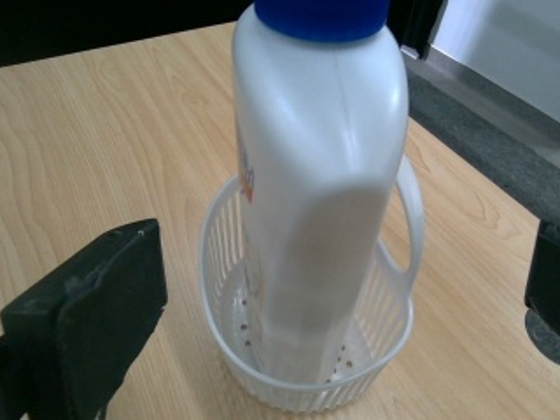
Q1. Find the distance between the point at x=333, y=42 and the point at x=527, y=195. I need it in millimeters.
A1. The real-world distance between the point at x=333, y=42 and the point at x=527, y=195 is approximately 1312 mm.

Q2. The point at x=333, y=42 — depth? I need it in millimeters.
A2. From where the picture was taken, the point at x=333, y=42 is about 95 mm away.

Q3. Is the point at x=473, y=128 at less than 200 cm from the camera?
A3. yes

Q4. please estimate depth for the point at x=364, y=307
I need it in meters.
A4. The depth of the point at x=364, y=307 is 0.234 m.

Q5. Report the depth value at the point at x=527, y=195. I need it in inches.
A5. The depth of the point at x=527, y=195 is 45.3 in.

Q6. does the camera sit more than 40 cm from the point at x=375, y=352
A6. no

